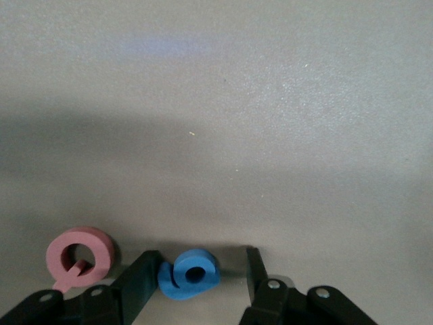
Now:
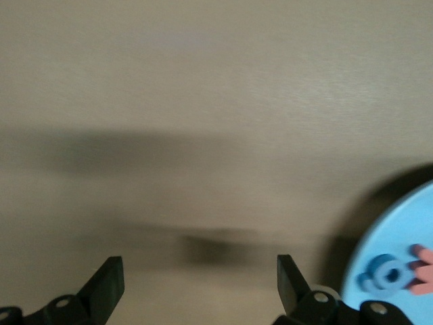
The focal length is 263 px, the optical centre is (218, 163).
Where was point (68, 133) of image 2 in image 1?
out of view
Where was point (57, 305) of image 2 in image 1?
on the gripper
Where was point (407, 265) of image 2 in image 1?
out of view
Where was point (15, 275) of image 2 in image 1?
[71, 125]
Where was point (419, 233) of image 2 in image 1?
out of view
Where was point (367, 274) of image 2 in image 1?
out of view
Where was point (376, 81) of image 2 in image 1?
out of view
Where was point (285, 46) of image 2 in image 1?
out of view
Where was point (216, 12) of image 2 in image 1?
out of view
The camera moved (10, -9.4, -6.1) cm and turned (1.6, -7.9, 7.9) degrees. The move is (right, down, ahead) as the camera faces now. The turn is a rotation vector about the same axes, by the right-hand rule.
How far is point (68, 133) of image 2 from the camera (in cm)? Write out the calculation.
Match in image 1: out of view, so can't triangulate
Depth ≈ 18.7 cm
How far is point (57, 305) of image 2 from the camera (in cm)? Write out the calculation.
Match in image 1: it moves with the camera, so can't triangulate
Depth ≈ 10.0 cm
